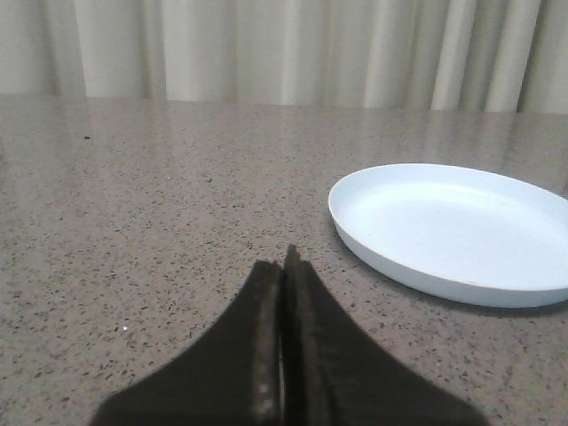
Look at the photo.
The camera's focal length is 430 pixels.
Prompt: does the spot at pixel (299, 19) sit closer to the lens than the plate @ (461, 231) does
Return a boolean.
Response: false

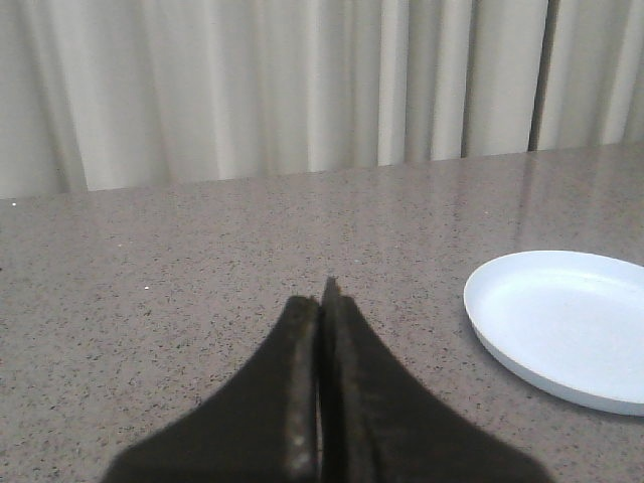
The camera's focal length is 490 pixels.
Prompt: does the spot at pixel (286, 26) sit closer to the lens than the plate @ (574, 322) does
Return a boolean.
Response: false

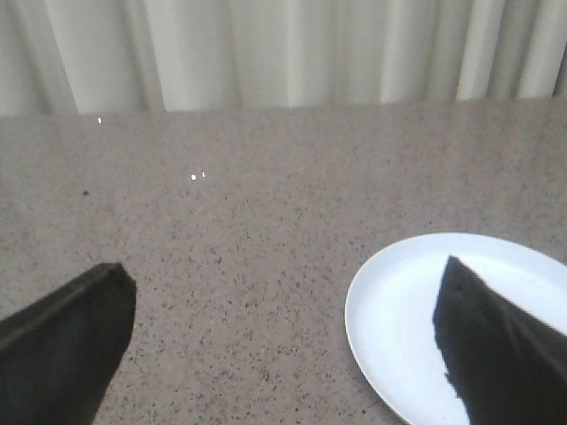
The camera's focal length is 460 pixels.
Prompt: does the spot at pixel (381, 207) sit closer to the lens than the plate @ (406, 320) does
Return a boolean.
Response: false

